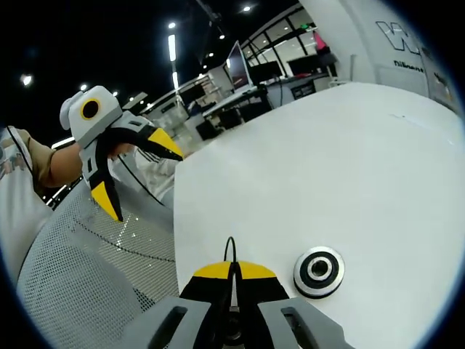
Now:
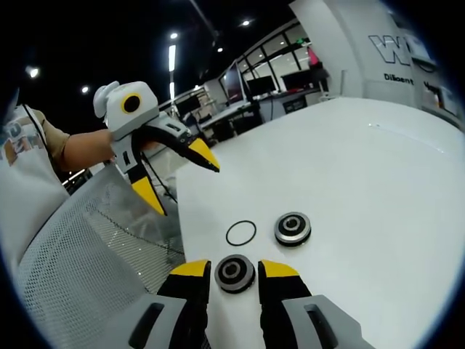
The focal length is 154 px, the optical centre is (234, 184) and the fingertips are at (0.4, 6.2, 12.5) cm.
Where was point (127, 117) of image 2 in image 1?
[89, 123]
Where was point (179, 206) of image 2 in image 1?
[174, 211]
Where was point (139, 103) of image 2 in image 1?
[97, 108]
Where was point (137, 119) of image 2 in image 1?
[99, 123]
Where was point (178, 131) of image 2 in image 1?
[139, 126]
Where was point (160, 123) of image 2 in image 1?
[123, 122]
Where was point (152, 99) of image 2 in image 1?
[111, 102]
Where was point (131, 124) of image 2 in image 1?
[94, 130]
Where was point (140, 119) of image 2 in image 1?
[102, 123]
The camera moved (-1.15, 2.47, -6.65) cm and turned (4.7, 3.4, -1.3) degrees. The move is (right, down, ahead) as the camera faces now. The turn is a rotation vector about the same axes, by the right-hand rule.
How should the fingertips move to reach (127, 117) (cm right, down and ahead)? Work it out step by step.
Same point in image 1: (89, 123)
Lens distortion: too large to triangulate
Estimated depth ≈ 14.4 cm
Right of the camera ≈ -13.3 cm
Down from the camera ≈ -8.4 cm
Offset = (right, down, depth) - fingertips = (-13.3, -8.4, 14.4) - (0.4, 6.2, 12.5) = (-13.7, -14.6, 1.9) cm
Between the fingers? no
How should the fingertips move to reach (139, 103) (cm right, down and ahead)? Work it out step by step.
Same point in image 1: (97, 108)
Lens distortion: too large to triangulate
Estimated depth ≈ 14.6 cm
Right of the camera ≈ -11.9 cm
Down from the camera ≈ -10.2 cm
Offset = (right, down, depth) - fingertips = (-11.9, -10.2, 14.6) - (0.4, 6.2, 12.5) = (-12.3, -16.4, 2.1) cm
Between the fingers? no
